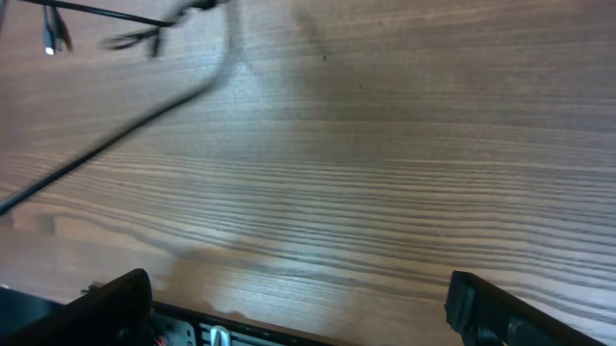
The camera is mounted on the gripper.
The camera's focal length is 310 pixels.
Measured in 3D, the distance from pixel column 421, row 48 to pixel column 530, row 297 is 24.9 cm.
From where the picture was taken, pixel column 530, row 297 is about 28.6 cm away.
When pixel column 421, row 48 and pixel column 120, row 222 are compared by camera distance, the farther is pixel column 120, row 222.
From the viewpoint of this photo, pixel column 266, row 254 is 38.3 cm away.
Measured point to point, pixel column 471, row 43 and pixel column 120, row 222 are 50.2 cm apart.
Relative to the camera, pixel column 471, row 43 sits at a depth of 25.9 cm.
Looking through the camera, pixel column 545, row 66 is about 24.5 cm away.
